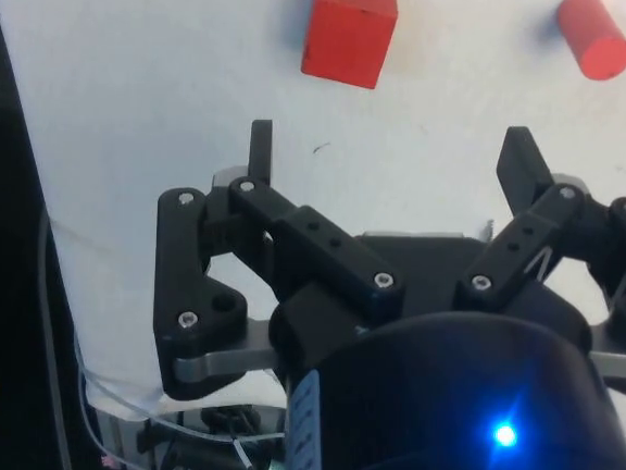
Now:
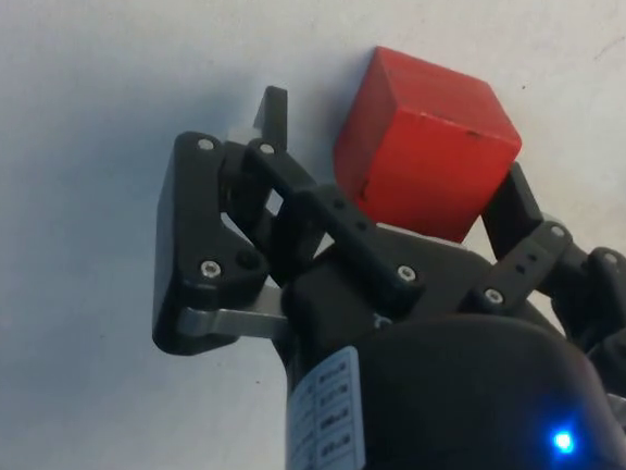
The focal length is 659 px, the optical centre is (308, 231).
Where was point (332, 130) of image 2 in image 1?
[302, 20]
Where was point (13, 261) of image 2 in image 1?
[121, 122]
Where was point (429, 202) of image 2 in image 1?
[349, 58]
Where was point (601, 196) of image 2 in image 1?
[492, 55]
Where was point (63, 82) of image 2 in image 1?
[139, 1]
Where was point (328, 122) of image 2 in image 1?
[299, 15]
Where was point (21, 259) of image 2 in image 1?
[125, 120]
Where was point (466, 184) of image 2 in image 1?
[368, 44]
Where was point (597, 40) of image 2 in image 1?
out of view
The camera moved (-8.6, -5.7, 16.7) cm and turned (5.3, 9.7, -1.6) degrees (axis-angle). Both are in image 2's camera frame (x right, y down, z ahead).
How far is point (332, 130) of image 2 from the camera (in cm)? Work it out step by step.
Same point in image 1: (302, 20)
Lens distortion: small
With the camera's turn undone = (302, 20) rotated by (-5.3, -9.7, 1.6) degrees = (196, 81)
Shift in x = 196 - 332 = -136 px
Pixels from centre = 196 - 308 = -112 px
Depth = (focal length * move right - pixels from centre * move ahead) / shift = (659 * (-8.6) - (-112) * 16.7) / (-136) = (-5667.4 - (-1870.4)) / (-136) = -3797 / (-136) = 27.9 cm
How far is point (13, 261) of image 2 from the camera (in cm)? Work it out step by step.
Same point in image 1: (121, 122)
Lens distortion: small
With the camera's turn undone = (121, 122) rotated by (-5.3, -9.7, 1.6) degrees = (-1, 172)
Shift in y = 172 - 261 = -89 px
Pixels from centre = 172 - 231 = -59 px
Depth = (focal length * move down - pixels from centre * move ahead) / shift = (659 * (-5.7) - (-59) * 16.7) / (-89) = (-3756.3 - (-985.3)) / (-89) = -2771 / (-89) = 31.1 cm
